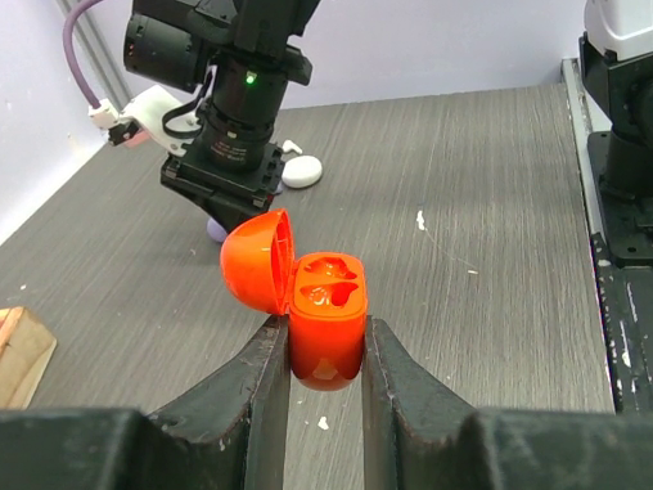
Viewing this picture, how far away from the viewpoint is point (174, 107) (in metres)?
0.446

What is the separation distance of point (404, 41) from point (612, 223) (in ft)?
1.399

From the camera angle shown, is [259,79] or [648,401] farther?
[259,79]

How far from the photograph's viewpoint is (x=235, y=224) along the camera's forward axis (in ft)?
1.558

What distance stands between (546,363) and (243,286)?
0.296m

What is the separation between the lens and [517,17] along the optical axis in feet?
2.232

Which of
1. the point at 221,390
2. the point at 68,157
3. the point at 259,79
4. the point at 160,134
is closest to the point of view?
the point at 221,390

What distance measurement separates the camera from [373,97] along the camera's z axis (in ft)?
2.602

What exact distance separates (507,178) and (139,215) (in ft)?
1.452

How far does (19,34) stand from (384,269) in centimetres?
65.6

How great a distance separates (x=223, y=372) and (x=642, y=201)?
1.478 feet

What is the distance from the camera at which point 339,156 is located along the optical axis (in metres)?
0.640

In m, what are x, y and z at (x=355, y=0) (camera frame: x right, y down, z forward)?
(0.040, -0.338, 0.711)

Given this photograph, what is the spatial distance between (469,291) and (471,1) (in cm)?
45.0

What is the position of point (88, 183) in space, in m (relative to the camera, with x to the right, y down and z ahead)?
(-0.354, -0.091, 0.752)

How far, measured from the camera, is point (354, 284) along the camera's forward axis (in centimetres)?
14.0

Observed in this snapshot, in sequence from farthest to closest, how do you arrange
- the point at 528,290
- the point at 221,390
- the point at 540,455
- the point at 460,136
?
the point at 460,136
the point at 528,290
the point at 221,390
the point at 540,455

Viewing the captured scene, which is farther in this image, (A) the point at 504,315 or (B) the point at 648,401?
(A) the point at 504,315

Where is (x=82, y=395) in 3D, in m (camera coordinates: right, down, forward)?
(-0.211, 0.130, 0.429)

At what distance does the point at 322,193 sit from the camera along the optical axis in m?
0.584

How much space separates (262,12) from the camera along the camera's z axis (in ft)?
1.091

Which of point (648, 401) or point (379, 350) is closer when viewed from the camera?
point (379, 350)

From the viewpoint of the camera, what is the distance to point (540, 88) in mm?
659
